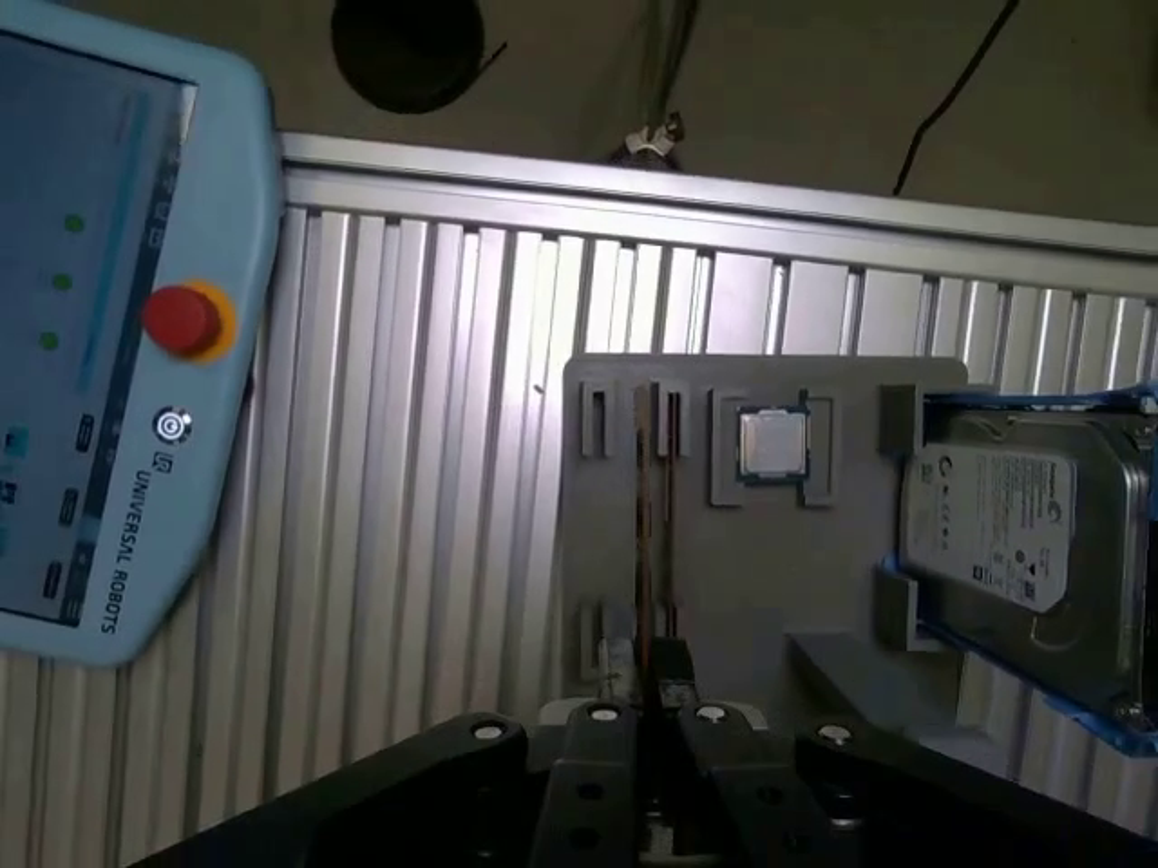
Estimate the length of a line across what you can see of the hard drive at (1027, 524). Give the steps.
Actual size ≈ 10.6 cm
Opposite edges: (1026, 398), (1029, 678)
Size in pixels = √((1029 - 1026)² + (678 - 398)²) = 280 px
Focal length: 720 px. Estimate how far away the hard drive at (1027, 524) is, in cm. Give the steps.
Distance from the camera = focal length × actual size / size in pixels = 720 × 10.6 / 280 = 27.3 cm
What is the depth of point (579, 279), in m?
0.361
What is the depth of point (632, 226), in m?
0.360
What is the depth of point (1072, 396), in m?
0.246
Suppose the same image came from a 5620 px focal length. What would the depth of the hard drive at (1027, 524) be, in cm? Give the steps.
Distance from the camera = focal length × actual size / size in pixels = 5620 × 10.6 / 280 = 212.8 cm
